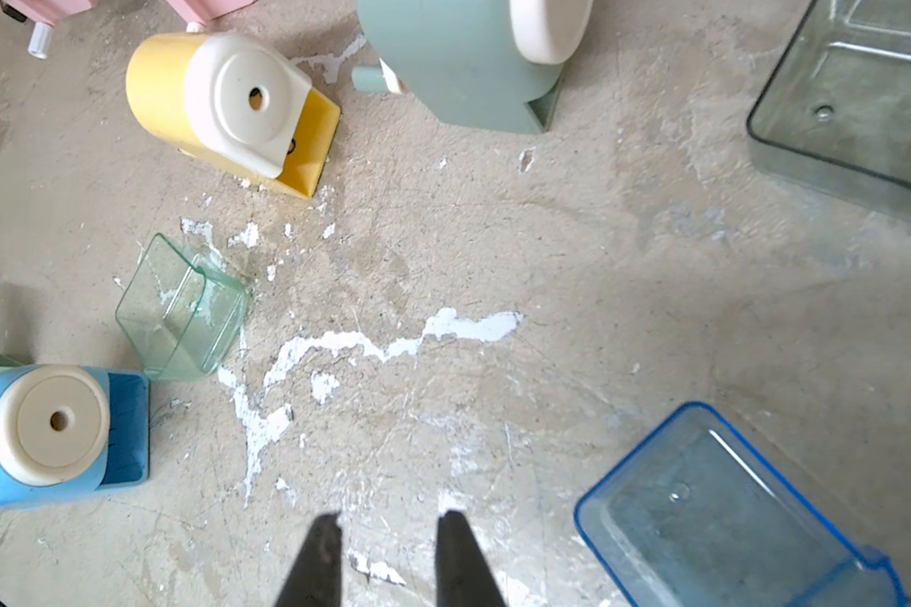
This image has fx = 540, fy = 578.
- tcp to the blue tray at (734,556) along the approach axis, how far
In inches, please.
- About 1.5 inches.
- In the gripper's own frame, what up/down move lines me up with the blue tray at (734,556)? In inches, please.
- 2.4 inches down.
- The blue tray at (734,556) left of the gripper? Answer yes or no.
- No.
